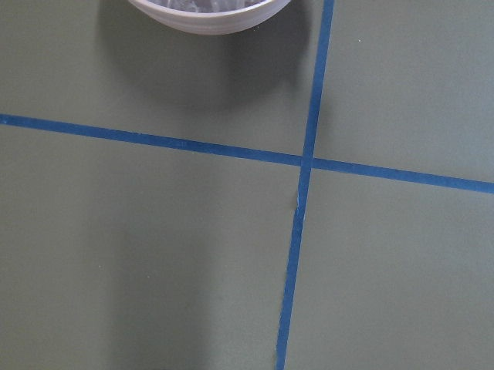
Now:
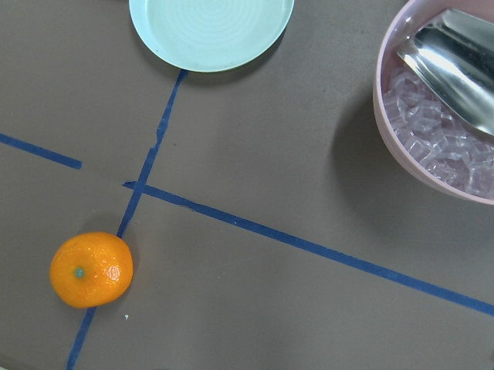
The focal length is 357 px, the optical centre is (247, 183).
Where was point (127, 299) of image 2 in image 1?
out of view
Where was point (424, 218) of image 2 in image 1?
[206, 78]
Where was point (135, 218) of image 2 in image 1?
out of view
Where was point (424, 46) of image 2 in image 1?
out of view
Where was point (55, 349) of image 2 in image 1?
out of view
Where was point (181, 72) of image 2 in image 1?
out of view
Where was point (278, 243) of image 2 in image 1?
[56, 134]
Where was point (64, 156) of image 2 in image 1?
out of view
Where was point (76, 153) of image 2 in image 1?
out of view
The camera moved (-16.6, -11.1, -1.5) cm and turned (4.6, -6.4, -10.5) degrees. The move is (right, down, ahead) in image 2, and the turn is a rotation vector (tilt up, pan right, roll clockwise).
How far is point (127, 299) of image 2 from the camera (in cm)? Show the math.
In image 1: out of view, so can't triangulate
Depth by eye ≈ 37.9 cm
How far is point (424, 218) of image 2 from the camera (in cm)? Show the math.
In image 1: (206, 78)
Lens distortion: small
Without the rotation = (206, 78) rotated by (-4.6, 6.4, 10.5) degrees = (263, 107)
Disparity in x = 263 − 424 = -161 px
Pixels from centre = 263 − 247 = 16 px
Depth = (focal length × move right − pixels from centre × move ahead) ÷ disparity = (357 × (-16.6) − 16 × (-1.5)) ÷ (-161) = (-5926.2 − (-24)) ÷ (-161) = -5902.2 ÷ (-161) = 36.7 cm
